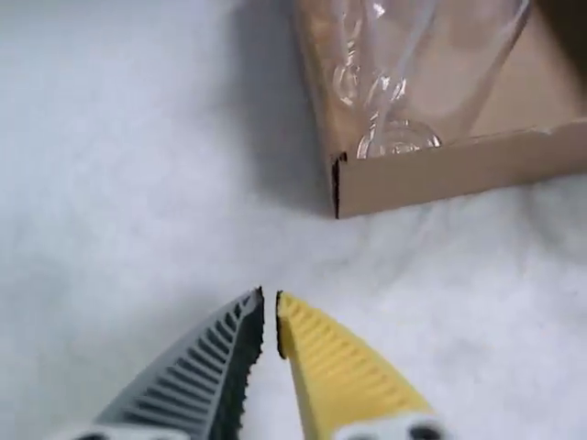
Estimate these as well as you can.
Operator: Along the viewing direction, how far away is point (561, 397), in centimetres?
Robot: I'd say 14.5cm.
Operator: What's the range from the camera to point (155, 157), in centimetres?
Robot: It's roughly 20.3cm from the lens.
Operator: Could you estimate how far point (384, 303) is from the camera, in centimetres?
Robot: It's 16.4cm away.
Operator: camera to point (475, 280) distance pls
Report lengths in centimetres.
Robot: That's 16.2cm.
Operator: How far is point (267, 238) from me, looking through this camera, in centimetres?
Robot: It's about 17.9cm away.
